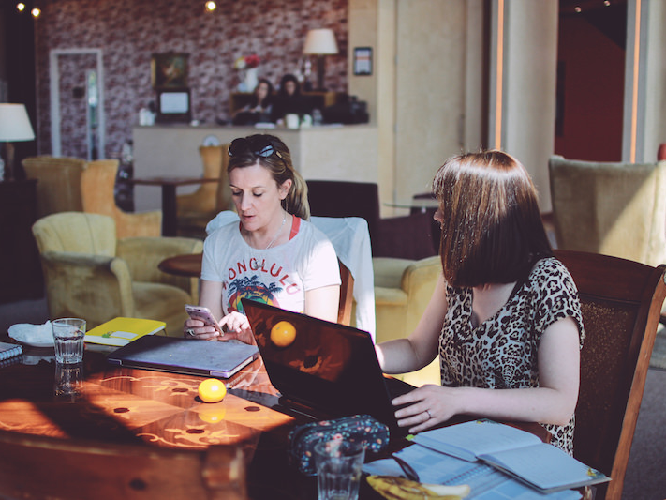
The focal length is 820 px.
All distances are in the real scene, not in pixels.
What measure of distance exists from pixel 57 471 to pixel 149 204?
961cm

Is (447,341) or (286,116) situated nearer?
(447,341)

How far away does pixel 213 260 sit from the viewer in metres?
2.58

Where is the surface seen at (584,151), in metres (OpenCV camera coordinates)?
(4.16, -1.63, 13.55)

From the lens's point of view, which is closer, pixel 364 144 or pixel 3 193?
pixel 3 193

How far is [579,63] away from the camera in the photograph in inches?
522

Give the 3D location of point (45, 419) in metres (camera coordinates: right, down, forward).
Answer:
(-0.57, 0.33, 1.61)

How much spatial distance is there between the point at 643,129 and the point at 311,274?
5984 mm

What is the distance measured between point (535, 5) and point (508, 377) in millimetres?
7521

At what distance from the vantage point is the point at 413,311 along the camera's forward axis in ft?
12.9

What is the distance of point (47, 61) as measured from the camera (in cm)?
1293

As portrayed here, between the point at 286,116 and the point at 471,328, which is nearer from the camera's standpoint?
the point at 471,328

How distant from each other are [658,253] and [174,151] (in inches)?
248

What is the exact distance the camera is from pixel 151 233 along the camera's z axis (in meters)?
6.91

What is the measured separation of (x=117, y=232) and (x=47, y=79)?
7001 millimetres

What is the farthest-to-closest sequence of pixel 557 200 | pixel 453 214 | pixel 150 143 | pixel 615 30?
pixel 615 30 > pixel 150 143 > pixel 557 200 > pixel 453 214

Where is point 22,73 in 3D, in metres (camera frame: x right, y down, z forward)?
(-4.83, -2.74, 12.71)

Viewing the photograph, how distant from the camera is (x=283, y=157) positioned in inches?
102

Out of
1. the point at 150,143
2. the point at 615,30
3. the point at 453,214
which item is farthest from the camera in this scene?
the point at 615,30

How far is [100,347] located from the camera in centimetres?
216

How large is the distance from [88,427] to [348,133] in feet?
26.3

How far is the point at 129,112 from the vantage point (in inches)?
488

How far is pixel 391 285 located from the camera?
435cm
